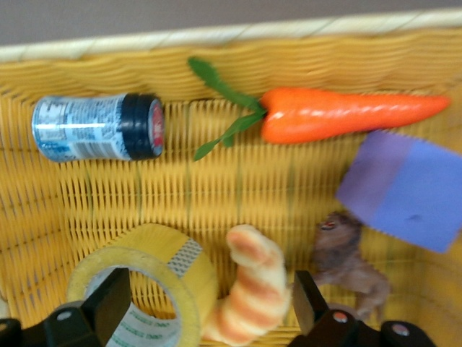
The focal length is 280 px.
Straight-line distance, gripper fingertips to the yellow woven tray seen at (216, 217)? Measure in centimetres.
8.6 cm.
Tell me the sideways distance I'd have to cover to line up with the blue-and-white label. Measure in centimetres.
Left by 7.9 cm.
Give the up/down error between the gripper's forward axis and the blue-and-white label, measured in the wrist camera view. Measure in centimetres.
Up by 8.8 cm.
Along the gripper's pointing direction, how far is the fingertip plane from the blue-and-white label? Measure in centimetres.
3.2 cm.
